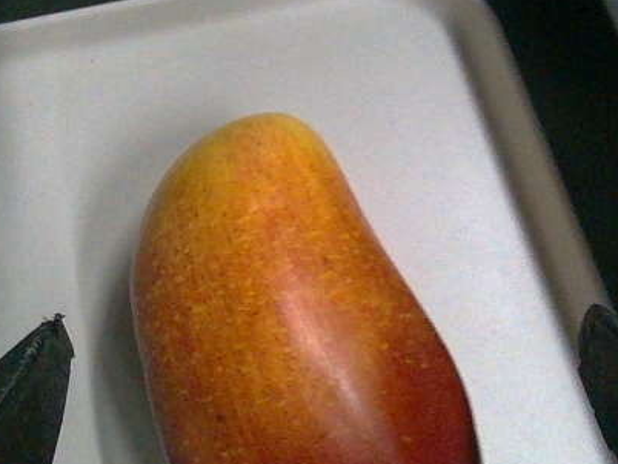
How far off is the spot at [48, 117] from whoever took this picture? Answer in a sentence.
The depth of the spot at [48, 117] is 183mm.
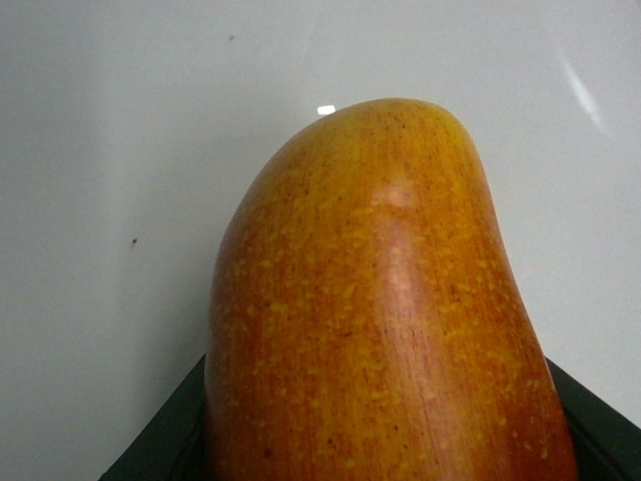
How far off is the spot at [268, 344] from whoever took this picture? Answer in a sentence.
The depth of the spot at [268, 344] is 60mm.
